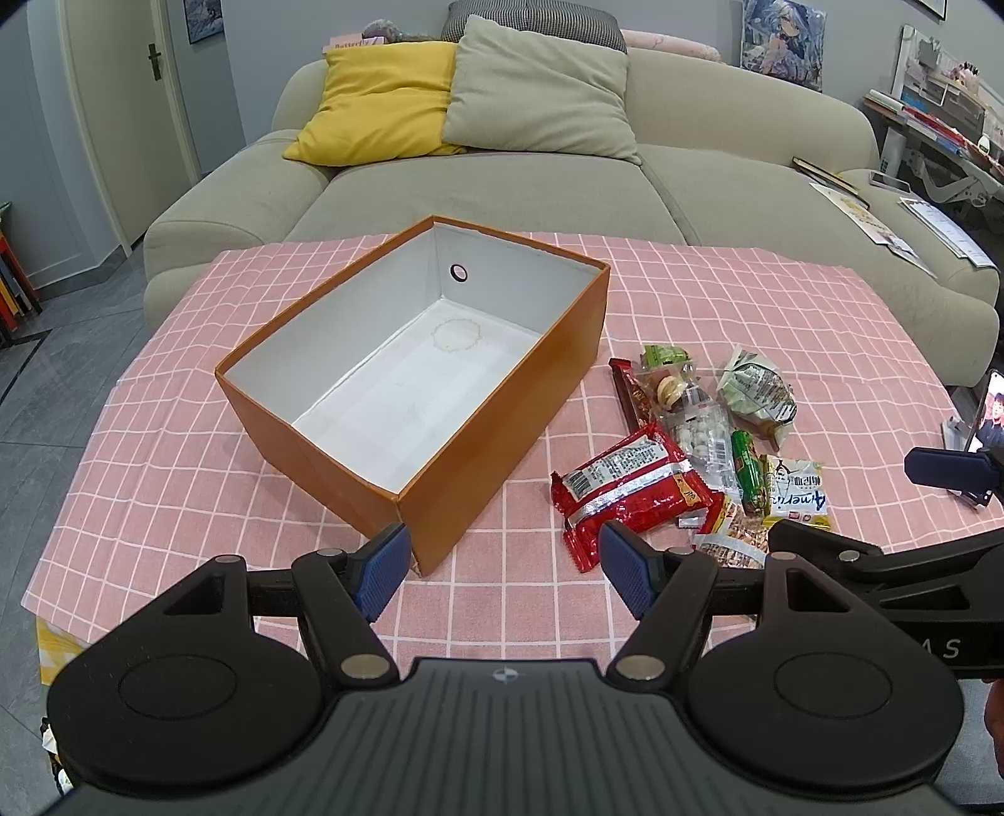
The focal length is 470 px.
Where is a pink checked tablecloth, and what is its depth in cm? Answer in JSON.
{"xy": [189, 477], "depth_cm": 38.5}
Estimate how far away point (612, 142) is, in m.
0.893
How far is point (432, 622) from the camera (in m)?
0.311
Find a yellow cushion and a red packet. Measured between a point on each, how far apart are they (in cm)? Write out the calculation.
Yellow cushion: pixel (375, 100), depth ~ 87.6 cm
Red packet: pixel (628, 494), depth ~ 34.6 cm
Offset across the image ~ 89.1 cm
Depth offset = 87.6 - 34.6 = 53.0 cm
Straight-line distance = sqrt(offset across the image**2 + depth offset**2) = sqrt(89.1**2 + 53.0**2) = 103.7 cm
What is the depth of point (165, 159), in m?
1.839
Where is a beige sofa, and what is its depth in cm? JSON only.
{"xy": [502, 182], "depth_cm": 79.7}
